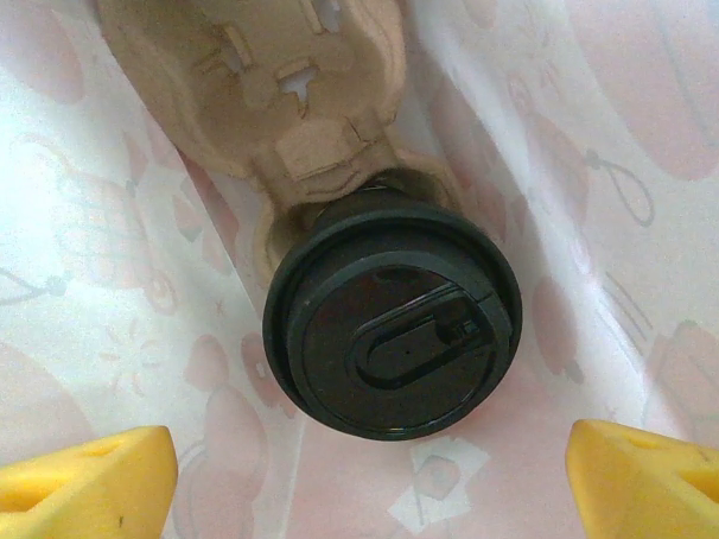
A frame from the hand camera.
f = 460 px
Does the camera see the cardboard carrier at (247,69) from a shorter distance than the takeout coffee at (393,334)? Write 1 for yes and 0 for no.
0
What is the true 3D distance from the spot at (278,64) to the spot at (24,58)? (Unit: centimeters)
11.0
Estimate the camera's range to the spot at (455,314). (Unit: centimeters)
14.2
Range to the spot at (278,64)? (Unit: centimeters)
21.7
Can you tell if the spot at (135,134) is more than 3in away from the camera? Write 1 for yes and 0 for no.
1
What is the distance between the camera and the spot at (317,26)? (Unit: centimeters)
20.8
